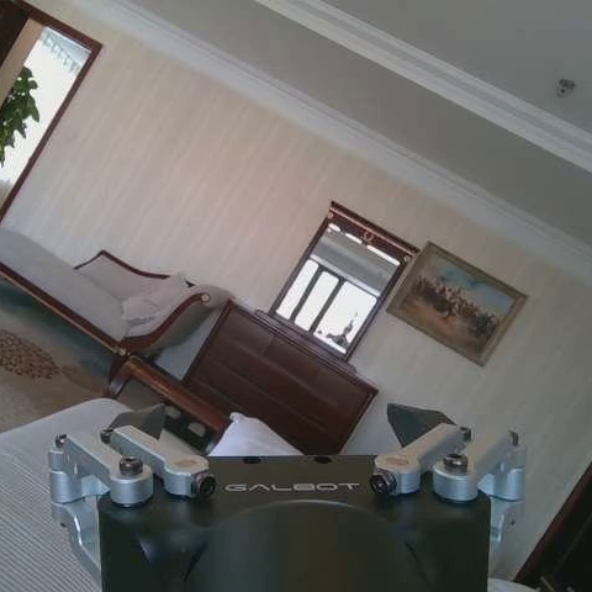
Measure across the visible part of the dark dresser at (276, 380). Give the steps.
Real size ≈ 111.9 cm
Endpoints: (207, 340), (352, 426)
Size in the image = √((352 - 207)² + (426 - 340)²) = 169 px
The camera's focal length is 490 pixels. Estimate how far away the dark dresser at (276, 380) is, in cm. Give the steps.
Depth = focal length · real size / size in the image = 490 · 111.9 / 169 = 324.4 cm
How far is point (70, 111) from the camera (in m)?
4.021
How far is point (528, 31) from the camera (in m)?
2.081
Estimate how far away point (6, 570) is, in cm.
81.3
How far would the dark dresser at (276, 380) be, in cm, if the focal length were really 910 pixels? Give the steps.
Depth = focal length · real size / size in the image = 910 · 111.9 / 169 = 602.5 cm
